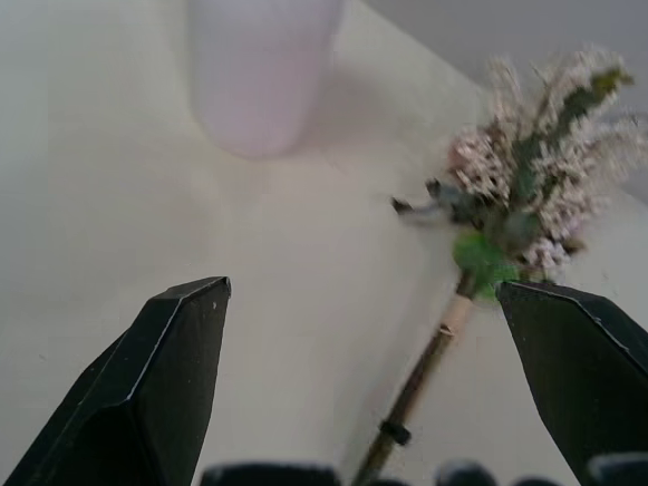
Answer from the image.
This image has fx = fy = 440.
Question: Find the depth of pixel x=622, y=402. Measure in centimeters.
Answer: 6.5 centimeters

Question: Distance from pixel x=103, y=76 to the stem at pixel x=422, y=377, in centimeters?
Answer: 27.0 centimeters

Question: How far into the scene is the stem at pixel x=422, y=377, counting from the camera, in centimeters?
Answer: 24.5 centimeters

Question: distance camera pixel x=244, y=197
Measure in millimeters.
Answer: 274 millimeters

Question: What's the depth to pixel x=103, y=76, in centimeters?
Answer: 28.1 centimeters

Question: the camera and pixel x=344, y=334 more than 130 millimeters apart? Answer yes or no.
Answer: yes

